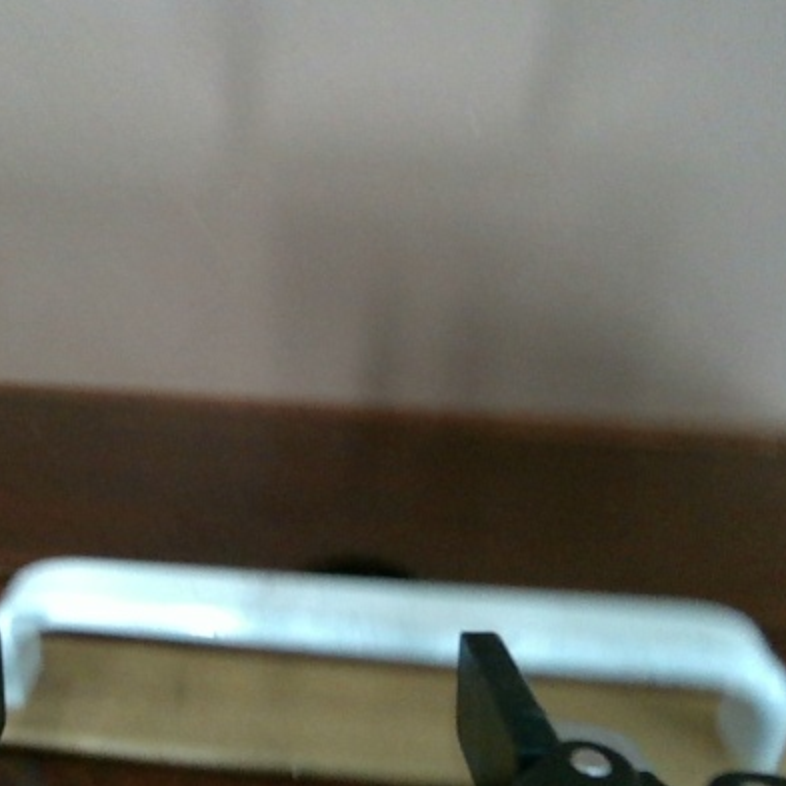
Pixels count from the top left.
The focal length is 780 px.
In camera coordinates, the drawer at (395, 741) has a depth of 165 millimetres.
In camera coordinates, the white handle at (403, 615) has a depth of 158 millimetres.
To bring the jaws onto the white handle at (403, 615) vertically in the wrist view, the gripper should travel 15 millimetres up.
